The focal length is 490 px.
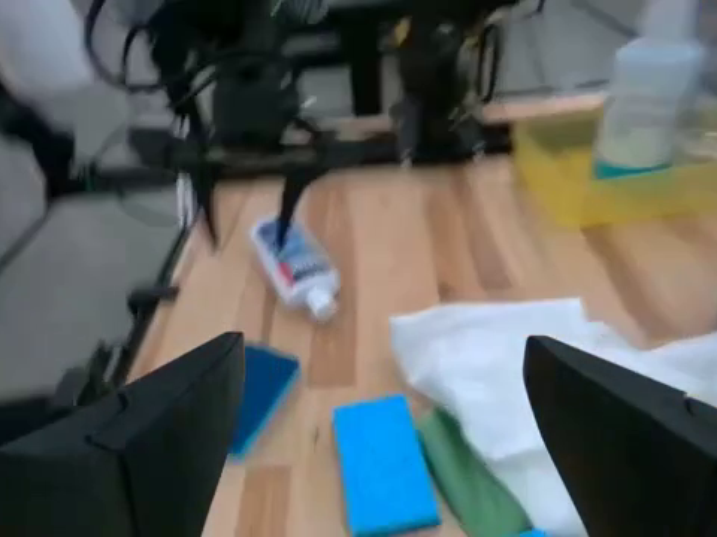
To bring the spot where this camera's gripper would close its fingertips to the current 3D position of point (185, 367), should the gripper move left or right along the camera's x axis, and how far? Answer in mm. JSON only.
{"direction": "left", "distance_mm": 37}

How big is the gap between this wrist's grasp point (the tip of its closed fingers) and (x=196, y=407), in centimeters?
4.5

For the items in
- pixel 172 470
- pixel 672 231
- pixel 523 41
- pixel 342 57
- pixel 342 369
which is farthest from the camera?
pixel 523 41

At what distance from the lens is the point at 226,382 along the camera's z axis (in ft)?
0.303

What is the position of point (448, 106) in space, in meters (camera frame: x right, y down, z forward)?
(0.130, -0.233, 0.705)

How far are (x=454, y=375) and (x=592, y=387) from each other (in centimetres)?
32.3

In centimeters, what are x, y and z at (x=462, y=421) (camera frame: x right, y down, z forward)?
(7.9, 11.7, 37.3)

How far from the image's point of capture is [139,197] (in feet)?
2.560

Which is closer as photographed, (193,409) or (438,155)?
(193,409)

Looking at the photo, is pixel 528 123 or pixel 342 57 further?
pixel 342 57

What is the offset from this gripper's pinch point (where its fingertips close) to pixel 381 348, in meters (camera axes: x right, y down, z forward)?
(0.016, 0.059, 0.365)

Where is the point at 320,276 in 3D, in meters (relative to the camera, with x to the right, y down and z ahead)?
(-0.041, 0.009, 0.519)

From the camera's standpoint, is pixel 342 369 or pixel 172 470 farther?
pixel 342 369

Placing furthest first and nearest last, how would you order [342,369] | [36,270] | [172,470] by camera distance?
1. [36,270]
2. [342,369]
3. [172,470]

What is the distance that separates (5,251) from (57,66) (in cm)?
239.7

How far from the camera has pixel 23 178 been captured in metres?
2.784

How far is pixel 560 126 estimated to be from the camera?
689 millimetres

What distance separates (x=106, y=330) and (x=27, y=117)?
1191 mm

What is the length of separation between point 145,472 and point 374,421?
1.141 ft

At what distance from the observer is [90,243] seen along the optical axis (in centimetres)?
216.7

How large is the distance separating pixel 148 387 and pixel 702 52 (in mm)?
672

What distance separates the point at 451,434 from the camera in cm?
38.6

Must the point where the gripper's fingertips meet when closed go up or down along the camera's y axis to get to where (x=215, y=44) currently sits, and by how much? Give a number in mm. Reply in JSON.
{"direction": "up", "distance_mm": 185}

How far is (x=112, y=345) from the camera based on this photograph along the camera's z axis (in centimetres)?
49.4

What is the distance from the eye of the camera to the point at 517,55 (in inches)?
140.80

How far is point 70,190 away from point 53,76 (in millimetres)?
3958

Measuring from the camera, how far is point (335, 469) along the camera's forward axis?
15.09 inches
